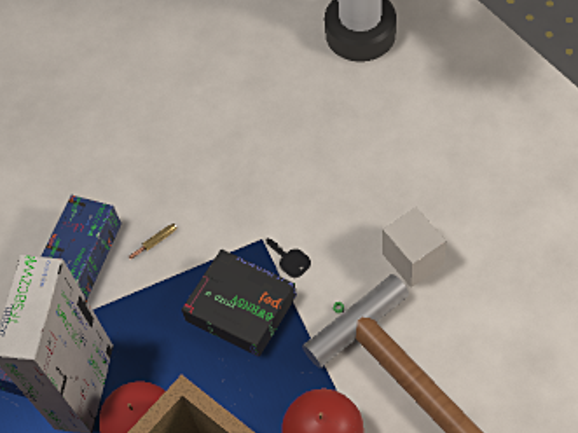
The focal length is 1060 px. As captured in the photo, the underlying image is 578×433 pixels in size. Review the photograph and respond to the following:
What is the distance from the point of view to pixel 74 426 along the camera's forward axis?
3.128 ft

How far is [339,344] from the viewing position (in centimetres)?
96.8

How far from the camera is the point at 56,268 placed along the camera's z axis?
0.845 m

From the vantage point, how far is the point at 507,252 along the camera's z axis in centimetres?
102.5

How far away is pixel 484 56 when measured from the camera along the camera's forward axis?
1.143 metres
